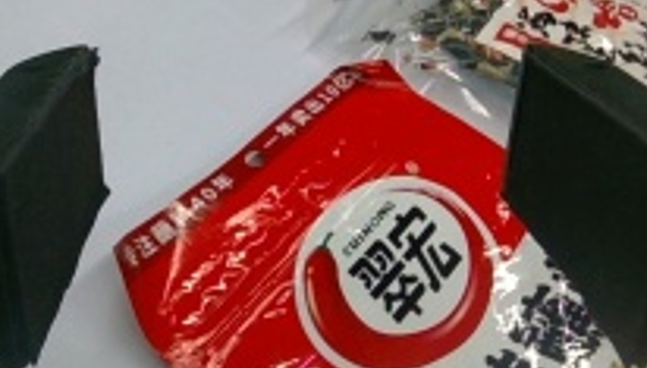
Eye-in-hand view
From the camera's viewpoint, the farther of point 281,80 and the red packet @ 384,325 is point 281,80.
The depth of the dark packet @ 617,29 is 32.3cm.
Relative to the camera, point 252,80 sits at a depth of 29.1cm.
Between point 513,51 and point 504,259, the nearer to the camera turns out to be point 504,259.
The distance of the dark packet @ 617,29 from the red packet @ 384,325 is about 19.1cm.
